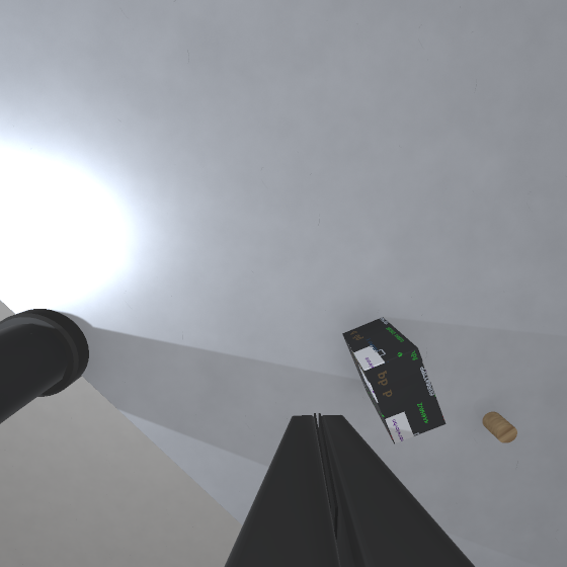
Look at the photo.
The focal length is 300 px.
Compute the depth of the cylinder at x=499, y=427 in camera coordinates. In centimeters, please.
31.8
Compute the depth of the box at x=394, y=379 in camera coordinates. In centimeters, please.
24.0
Compute the depth of the spot at pixel x=551, y=8 in camera coordinates. In centimeters, please.
26.5
